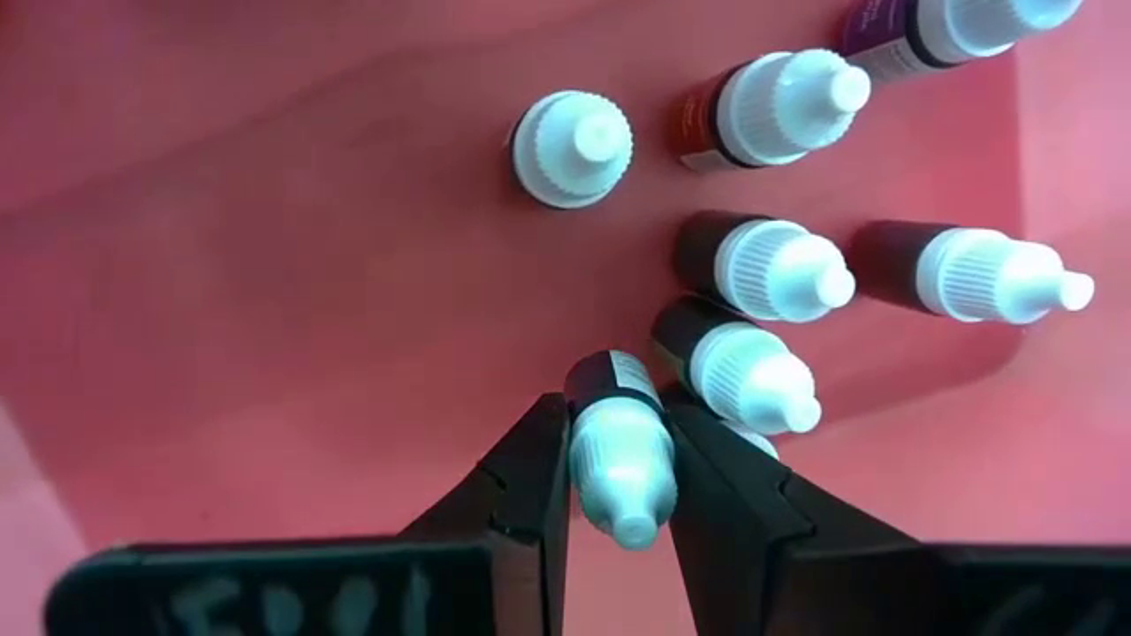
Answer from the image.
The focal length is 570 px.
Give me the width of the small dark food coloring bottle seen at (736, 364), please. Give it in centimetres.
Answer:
1.7 centimetres
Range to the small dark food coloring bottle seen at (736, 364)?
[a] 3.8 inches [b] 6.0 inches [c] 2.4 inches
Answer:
a
